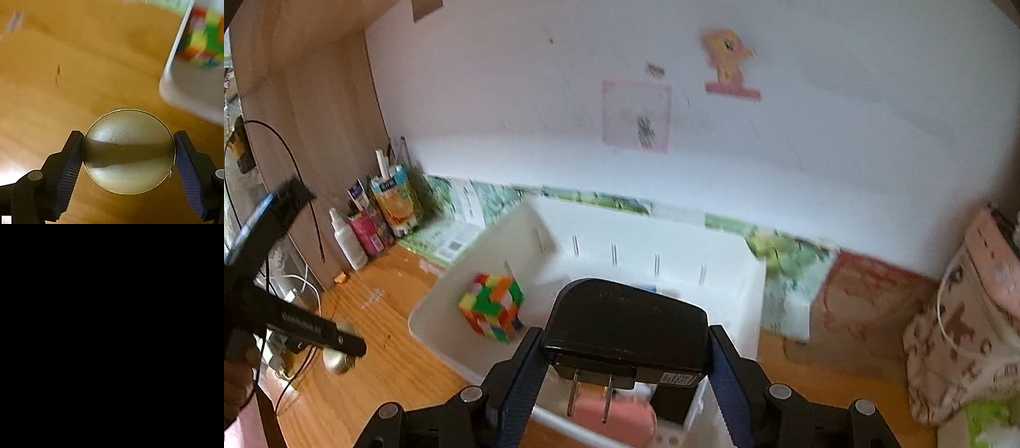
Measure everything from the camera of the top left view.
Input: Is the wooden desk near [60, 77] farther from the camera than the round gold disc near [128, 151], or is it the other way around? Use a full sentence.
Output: Looking at the wooden desk near [60, 77] and the round gold disc near [128, 151], the one further back is the wooden desk.
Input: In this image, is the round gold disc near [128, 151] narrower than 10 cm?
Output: Yes
